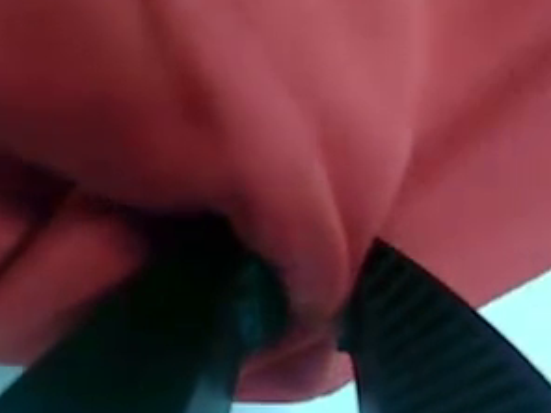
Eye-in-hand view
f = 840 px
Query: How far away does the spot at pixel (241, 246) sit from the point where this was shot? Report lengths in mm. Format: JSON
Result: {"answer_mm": 127}
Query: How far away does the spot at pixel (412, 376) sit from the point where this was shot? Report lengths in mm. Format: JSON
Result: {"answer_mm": 98}
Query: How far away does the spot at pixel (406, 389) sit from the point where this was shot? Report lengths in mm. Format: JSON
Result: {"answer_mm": 96}
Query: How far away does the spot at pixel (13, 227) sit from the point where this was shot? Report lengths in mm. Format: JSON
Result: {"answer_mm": 130}
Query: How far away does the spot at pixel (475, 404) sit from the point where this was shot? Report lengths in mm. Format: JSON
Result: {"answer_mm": 92}
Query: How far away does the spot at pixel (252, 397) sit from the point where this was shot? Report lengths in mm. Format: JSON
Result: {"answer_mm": 135}
